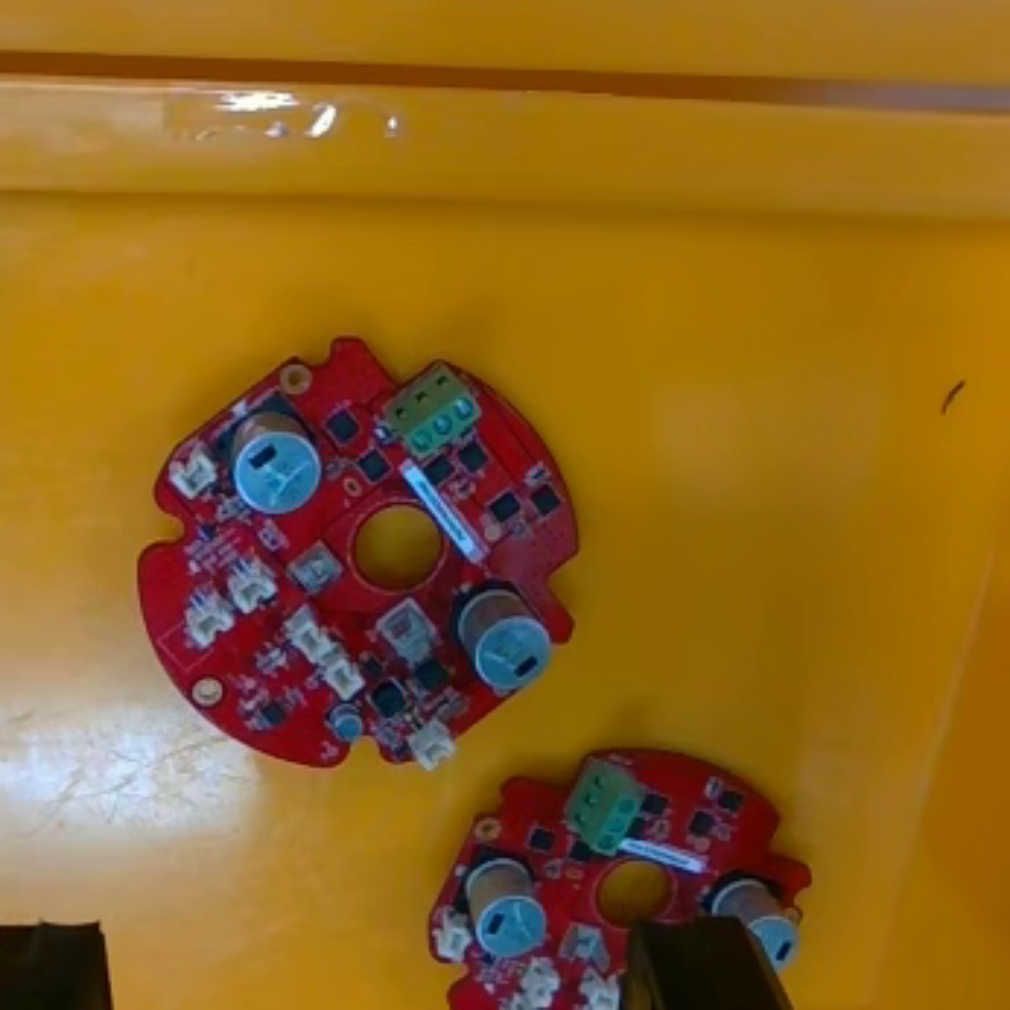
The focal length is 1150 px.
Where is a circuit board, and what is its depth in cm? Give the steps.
Pixel: (264, 602)
Opposite edges: (193, 705), (520, 419)
Size in the image = √((520 - 193)² + (705 - 419)²) = 434 px
Actual size ≈ 9.1 cm
Depth = focal length × actual size / size in the image = 1150 × 9.1 / 434 = 24.1 cm
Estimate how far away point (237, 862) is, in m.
0.276
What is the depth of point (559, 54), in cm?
15.2
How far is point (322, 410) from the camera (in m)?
0.228
